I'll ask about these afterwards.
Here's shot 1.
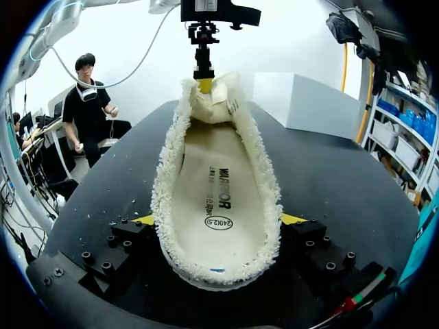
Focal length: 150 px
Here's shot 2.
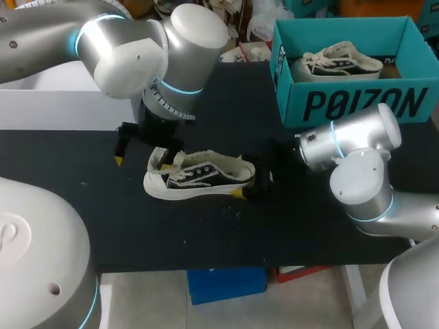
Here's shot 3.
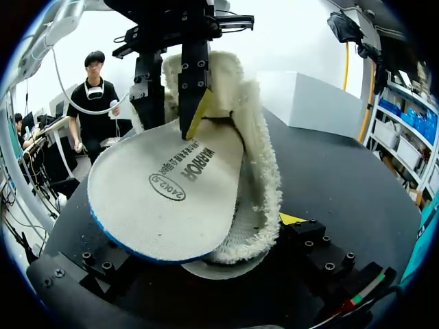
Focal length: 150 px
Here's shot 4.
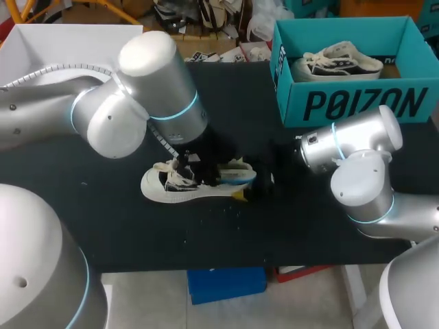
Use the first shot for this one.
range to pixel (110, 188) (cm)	13.5
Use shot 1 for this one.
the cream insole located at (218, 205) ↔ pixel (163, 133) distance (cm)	21.3
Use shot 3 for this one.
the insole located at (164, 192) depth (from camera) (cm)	6.4
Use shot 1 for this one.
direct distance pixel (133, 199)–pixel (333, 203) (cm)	22.4
